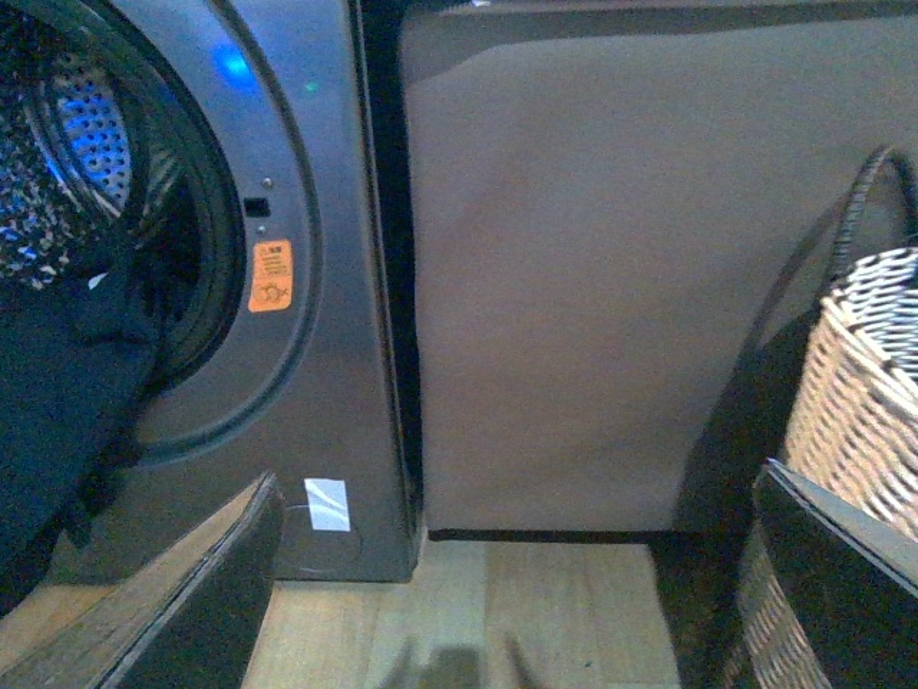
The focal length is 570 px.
How much reach is still needed along the approach axis to get level with the washing machine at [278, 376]? Use mm. Answer in JSON. Answer: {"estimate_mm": 301}
would 500 mm of forward travel leave the gripper short of the orange sticker
Answer in JSON. Answer: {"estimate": false}
Checking alignment with the orange sticker: does the arm go left or right? Answer in JSON. Answer: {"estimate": "left"}
How far should the hand move laterally to line up with the washing machine? Use mm. Answer in JSON. Positive means right. Answer: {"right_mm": -151}
